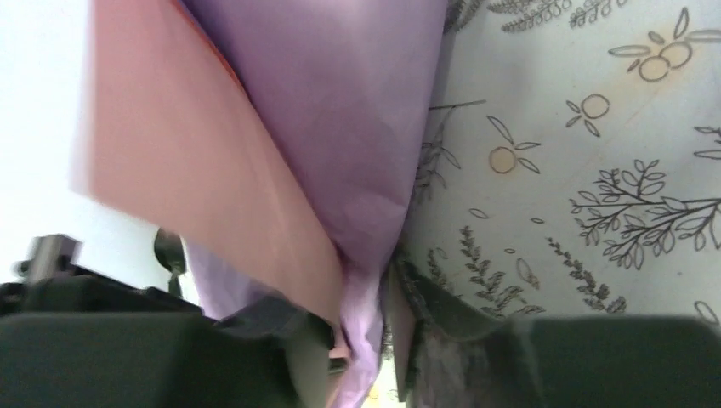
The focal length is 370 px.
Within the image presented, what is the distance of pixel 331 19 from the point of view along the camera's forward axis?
3.76 inches

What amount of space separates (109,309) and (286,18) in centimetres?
10.8

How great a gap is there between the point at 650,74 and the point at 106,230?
759 mm

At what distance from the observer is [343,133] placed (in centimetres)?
11.4

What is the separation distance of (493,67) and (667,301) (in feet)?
0.239

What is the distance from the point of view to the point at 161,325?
1.31 inches

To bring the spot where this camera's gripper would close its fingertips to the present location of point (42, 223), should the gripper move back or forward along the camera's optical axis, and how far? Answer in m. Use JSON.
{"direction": "forward", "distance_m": 0.431}

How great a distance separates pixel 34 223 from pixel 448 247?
0.707 meters

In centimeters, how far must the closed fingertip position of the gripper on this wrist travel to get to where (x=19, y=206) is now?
66.8

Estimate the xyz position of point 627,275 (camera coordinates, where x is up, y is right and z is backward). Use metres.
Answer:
(-0.016, 0.063, -0.087)

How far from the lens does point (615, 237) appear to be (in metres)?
0.088

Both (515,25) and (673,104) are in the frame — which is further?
(515,25)

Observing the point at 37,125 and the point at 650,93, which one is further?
the point at 37,125

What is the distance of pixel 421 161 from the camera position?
0.135 metres

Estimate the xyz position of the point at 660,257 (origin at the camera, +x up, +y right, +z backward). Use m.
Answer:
(-0.011, 0.066, -0.081)

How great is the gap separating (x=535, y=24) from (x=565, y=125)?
0.028 metres

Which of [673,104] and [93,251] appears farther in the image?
[93,251]

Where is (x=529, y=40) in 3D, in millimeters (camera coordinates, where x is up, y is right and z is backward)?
(44, 44, -96)

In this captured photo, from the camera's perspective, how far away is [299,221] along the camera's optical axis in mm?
112

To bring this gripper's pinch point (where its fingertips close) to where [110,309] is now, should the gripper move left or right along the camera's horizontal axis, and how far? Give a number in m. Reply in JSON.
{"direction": "left", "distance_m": 0.083}

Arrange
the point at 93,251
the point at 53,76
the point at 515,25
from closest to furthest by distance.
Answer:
the point at 515,25, the point at 53,76, the point at 93,251

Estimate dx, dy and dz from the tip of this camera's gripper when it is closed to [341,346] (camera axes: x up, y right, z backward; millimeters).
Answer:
(-46, -10, -22)

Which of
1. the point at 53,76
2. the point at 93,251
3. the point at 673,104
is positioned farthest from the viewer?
the point at 93,251

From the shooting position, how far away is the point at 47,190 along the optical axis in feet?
1.879

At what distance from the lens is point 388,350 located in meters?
0.169

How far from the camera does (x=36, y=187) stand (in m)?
0.564

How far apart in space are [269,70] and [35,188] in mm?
667
